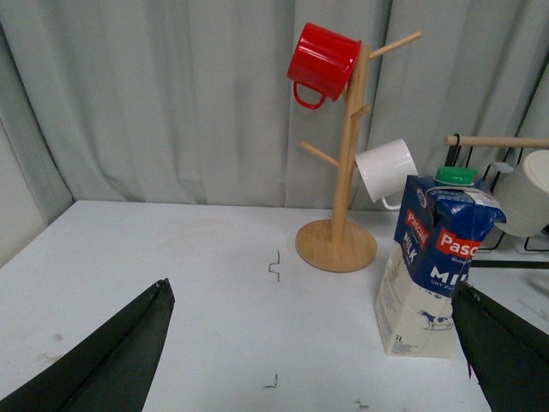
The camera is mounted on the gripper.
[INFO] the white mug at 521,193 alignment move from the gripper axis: 30.4 cm to the right, then 12.6 cm down
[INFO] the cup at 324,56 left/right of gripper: right
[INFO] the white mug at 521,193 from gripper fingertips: 44.8 cm
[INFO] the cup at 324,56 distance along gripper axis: 32.5 cm
